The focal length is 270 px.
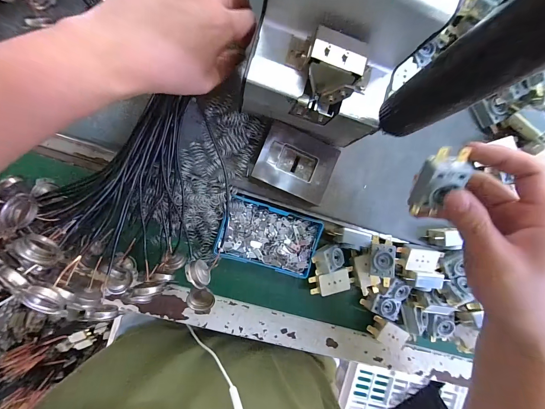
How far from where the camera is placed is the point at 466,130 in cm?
35.1

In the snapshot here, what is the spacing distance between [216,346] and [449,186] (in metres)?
0.306

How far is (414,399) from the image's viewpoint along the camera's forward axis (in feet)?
1.891

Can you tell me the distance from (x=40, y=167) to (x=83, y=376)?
0.759ft

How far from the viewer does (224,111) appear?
289mm

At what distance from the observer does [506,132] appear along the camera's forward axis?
347 mm

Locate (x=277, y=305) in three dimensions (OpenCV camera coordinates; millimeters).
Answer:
(6, 125, 336)

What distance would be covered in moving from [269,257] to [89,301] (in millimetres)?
176

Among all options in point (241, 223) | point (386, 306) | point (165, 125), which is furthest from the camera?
point (386, 306)

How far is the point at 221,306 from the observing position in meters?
0.325

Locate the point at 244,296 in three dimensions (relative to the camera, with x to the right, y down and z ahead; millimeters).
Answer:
(-34, 113, 329)

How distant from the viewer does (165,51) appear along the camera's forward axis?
7.38 inches

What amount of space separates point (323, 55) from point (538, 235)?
0.639ft

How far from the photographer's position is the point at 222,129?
0.947 ft

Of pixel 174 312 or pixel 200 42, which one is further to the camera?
pixel 174 312

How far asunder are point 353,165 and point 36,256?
30.9 cm

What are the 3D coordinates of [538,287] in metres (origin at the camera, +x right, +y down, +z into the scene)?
(0.175, 0.055, 0.180)

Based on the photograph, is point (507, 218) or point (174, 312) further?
point (174, 312)

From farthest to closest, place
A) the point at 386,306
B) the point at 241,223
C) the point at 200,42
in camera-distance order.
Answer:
the point at 386,306 > the point at 241,223 > the point at 200,42

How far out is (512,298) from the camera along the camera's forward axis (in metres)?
0.187

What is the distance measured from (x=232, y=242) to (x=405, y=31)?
260mm

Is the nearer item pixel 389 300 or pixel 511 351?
pixel 511 351

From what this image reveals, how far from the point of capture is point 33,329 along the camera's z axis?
0.682m
